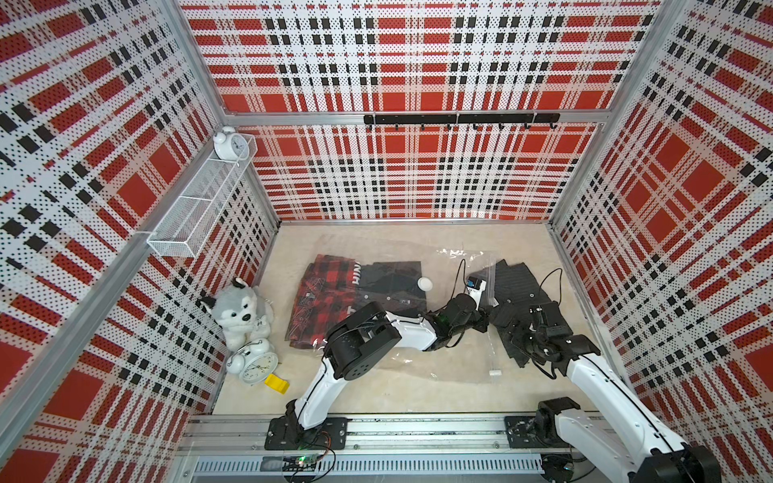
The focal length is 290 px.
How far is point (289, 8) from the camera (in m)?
0.72
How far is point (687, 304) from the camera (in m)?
0.70
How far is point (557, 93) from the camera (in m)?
0.88
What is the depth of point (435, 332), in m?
0.70
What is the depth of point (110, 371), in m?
0.57
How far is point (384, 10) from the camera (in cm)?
72.4
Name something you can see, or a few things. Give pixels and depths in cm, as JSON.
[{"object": "white alarm clock on shelf", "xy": [228, 144], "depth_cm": 81.0}, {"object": "grey white husky plush", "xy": [243, 315], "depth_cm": 78.4}, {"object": "green circuit board", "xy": [307, 460], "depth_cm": 70.6}, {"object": "white wire mesh shelf", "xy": [182, 232], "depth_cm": 69.3}, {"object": "yellow small block", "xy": [282, 386], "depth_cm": 80.8}]
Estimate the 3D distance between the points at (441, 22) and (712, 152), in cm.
68.6
